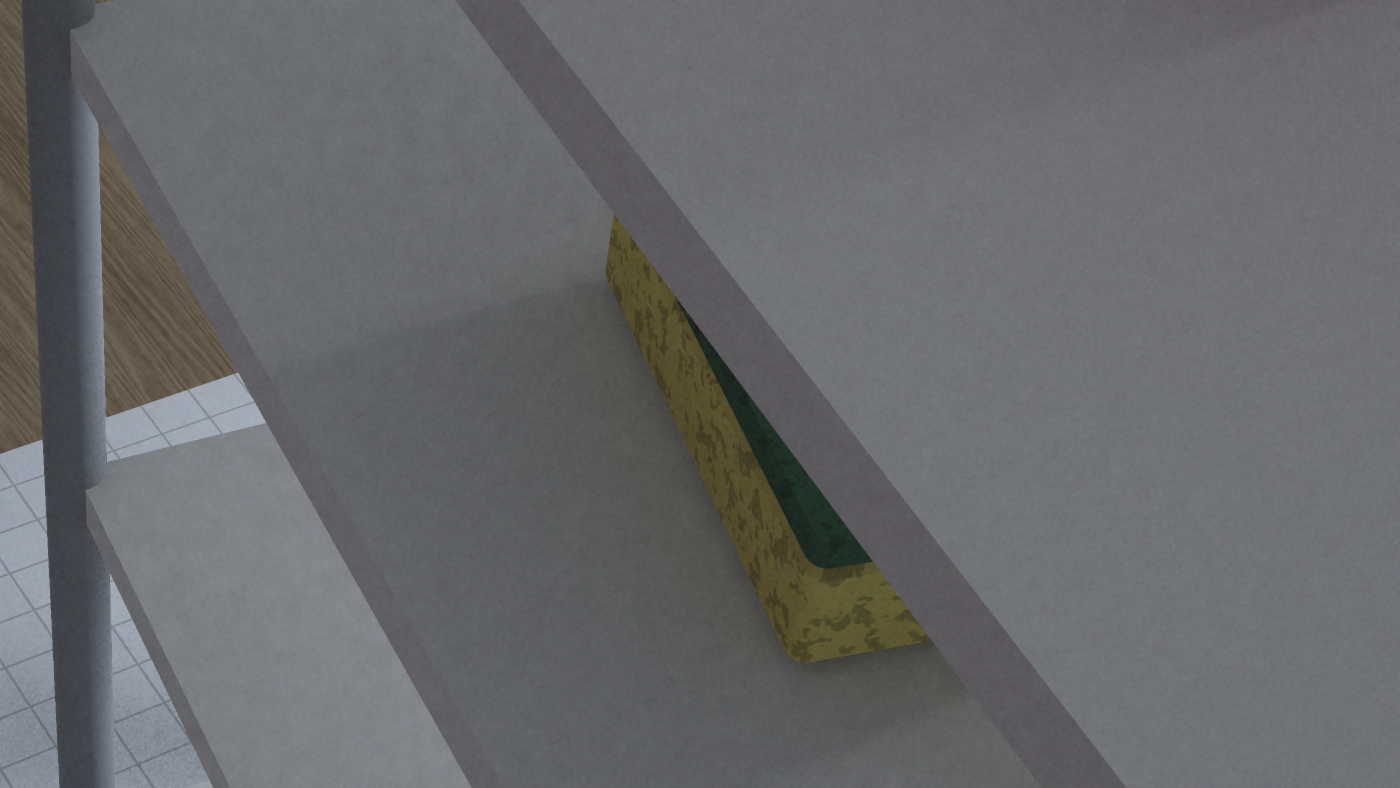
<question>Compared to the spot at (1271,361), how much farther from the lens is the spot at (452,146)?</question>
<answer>~9.1 inches</answer>
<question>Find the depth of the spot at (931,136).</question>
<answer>~13.0 inches</answer>
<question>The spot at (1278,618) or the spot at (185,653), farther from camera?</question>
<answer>the spot at (185,653)</answer>
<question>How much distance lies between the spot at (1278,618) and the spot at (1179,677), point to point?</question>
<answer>~0.6 inches</answer>
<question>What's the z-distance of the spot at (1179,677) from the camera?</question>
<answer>~10.5 inches</answer>
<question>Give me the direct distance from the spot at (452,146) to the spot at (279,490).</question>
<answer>~5.6 inches</answer>
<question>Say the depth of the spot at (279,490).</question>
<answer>~25.6 inches</answer>
